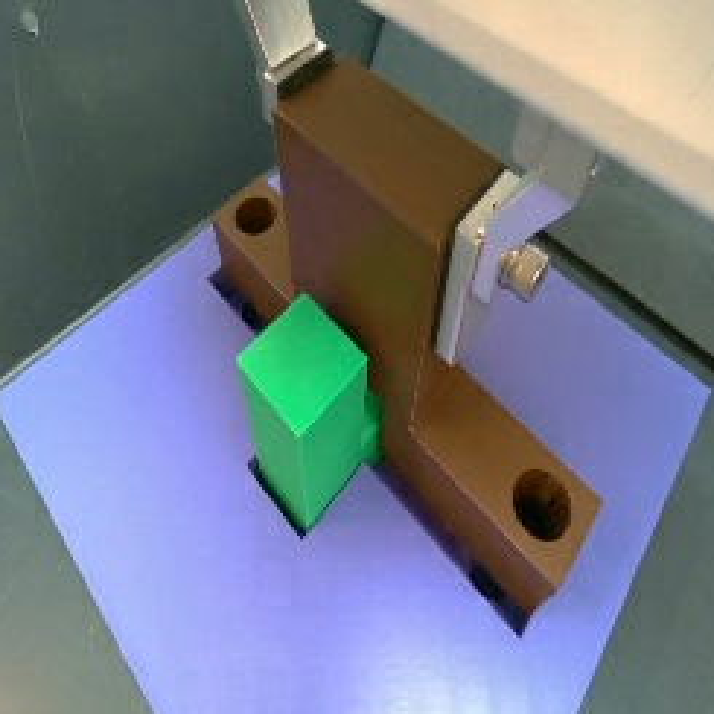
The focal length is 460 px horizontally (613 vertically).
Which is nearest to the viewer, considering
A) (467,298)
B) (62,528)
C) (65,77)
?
(467,298)

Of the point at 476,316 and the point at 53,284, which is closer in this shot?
the point at 476,316

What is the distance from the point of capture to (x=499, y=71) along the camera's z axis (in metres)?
0.07

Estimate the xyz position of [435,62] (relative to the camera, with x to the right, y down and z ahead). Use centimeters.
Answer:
(6.2, -17.3, 35.3)

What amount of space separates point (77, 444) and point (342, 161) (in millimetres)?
145

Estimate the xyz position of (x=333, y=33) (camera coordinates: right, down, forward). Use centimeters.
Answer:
(-1.8, -18.7, 34.6)

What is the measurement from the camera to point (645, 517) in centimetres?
18.2

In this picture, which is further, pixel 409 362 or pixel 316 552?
pixel 316 552

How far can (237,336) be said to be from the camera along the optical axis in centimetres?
21.3

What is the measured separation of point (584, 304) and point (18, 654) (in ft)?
0.95

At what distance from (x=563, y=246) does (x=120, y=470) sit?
11.59 inches

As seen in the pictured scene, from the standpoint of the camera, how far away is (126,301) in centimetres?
22.0

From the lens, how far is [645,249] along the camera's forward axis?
0.29 metres

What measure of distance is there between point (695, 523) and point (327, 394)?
219mm

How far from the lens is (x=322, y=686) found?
151mm

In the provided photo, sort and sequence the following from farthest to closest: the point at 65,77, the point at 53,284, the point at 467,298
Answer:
the point at 53,284 → the point at 65,77 → the point at 467,298

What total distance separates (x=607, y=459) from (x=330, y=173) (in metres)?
0.15

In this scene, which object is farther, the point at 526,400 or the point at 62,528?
the point at 526,400

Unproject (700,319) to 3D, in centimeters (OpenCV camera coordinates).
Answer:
(21.2, -1.8, 27.9)

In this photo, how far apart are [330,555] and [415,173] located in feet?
0.36

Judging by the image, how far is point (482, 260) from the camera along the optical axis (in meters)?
0.11

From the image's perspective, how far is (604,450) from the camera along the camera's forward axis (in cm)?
19.4

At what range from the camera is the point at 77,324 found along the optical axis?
27.7 centimetres
